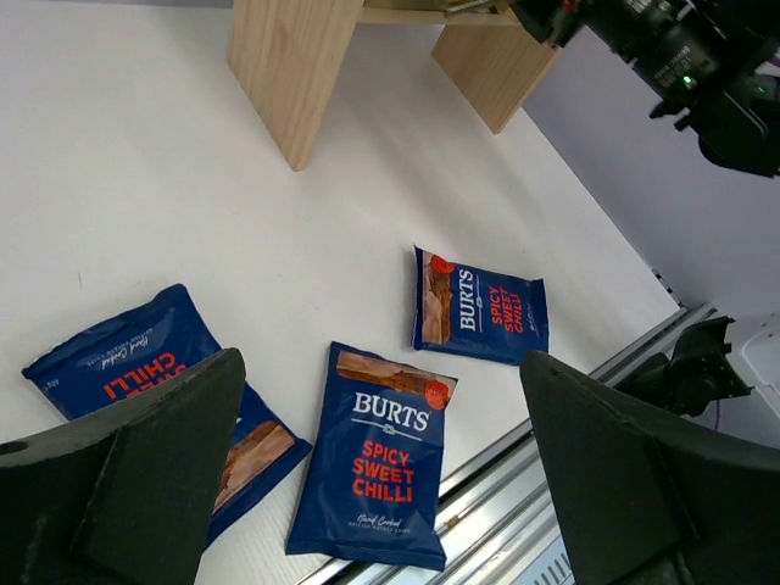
I need the distance from the fingertips to the bag at <369, 499>.
[a] 19 centimetres
[b] 48 centimetres
[c] 12 centimetres
[d] 30 centimetres
Answer: [d] 30 centimetres
